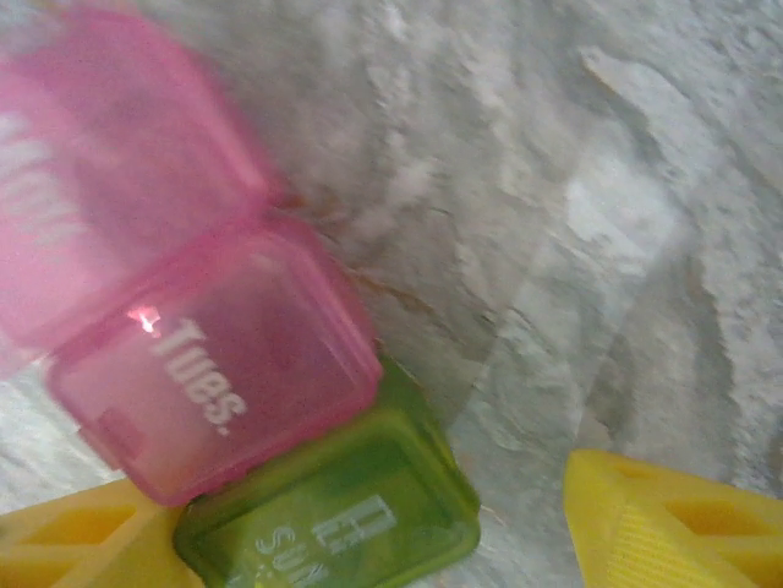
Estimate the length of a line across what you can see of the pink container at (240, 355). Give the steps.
Real size ~ 2.8 cm
Edge pixels: (165, 276), (269, 457)
Apparent size = sqrt((269 - 165)**2 + (457 - 276)**2) = 209 px
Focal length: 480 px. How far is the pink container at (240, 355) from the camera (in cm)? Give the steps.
Distance = focal length * real size / apparent size = 480 * 2.8 / 209 = 6.4 cm
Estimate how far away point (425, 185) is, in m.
0.079
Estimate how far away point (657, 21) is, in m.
0.072
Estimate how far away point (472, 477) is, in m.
0.097
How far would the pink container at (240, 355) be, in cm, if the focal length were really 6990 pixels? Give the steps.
Distance = focal length * real size / apparent size = 6990 * 2.8 / 209 = 93.6 cm
